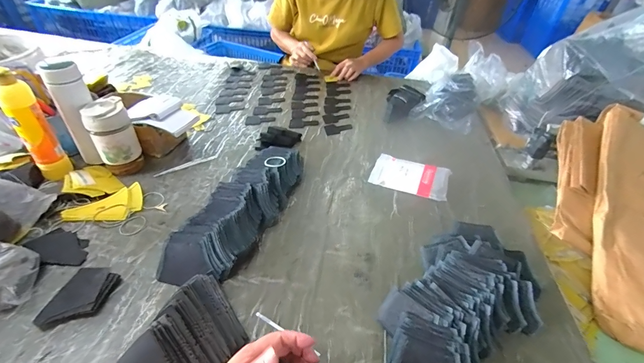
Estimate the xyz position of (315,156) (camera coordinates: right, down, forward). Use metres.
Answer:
(-0.018, -0.065, 0.811)

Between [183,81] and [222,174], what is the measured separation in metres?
0.52

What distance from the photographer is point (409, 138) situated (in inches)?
34.52

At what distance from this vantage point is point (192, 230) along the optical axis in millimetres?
544

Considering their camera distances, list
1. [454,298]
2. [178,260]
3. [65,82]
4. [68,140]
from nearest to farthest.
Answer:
[454,298], [178,260], [65,82], [68,140]

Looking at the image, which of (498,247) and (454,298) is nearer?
(454,298)

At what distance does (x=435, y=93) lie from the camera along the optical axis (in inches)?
38.25

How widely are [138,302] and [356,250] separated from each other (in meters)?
0.37

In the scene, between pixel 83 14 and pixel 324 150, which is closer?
pixel 324 150

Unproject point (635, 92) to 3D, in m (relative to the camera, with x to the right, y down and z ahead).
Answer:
(0.659, -0.186, 0.657)

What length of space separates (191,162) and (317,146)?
31.9 centimetres

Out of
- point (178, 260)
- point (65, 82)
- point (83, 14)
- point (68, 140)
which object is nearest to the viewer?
point (178, 260)

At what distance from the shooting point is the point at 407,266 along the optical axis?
56.1 centimetres

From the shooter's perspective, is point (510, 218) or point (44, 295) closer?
point (44, 295)

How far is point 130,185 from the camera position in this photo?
0.67 metres

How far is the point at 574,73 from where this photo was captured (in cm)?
73.0

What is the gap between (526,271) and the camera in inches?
19.97

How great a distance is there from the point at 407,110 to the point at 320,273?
1.974 feet

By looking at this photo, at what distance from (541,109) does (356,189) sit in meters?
0.55

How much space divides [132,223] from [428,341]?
55.9 centimetres

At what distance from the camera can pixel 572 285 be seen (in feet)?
1.90

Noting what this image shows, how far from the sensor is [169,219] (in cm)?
62.7

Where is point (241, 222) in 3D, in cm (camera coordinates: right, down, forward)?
(-14.6, 7.3, 56.6)
